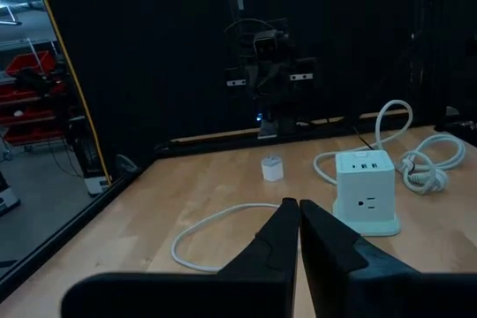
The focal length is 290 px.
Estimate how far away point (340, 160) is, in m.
0.375
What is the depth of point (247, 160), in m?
0.669
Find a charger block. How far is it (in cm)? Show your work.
Position in the image: (364, 204)
Edge pixels: (337, 195), (394, 192)
Size in the image = √((394 − 337)² + (195 − 192)²) = 57 px
Actual size ≈ 6.6 cm
Depth = focal length × actual size / size in the image = 290 × 6.6 / 57 = 33.6 cm
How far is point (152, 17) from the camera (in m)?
1.170
